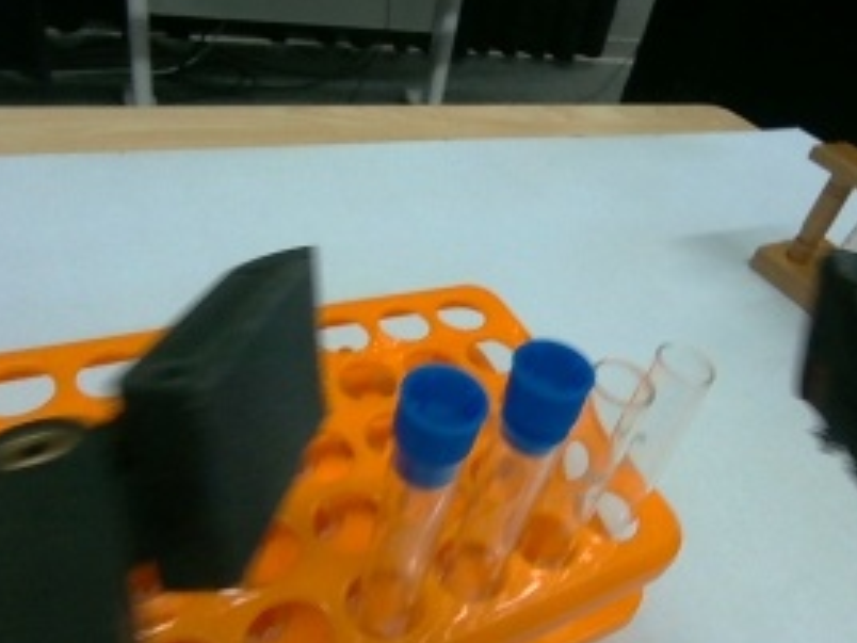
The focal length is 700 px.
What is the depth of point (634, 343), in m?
0.343
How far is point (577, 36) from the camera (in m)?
2.663
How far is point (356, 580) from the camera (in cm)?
16.6
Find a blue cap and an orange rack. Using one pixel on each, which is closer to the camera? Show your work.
Blue cap: pixel (551, 372), depth ≈ 13.6 cm
Orange rack: pixel (561, 606), depth ≈ 17.3 cm
Compare the depths: 13.6 < 17.3
Closer to the camera: blue cap
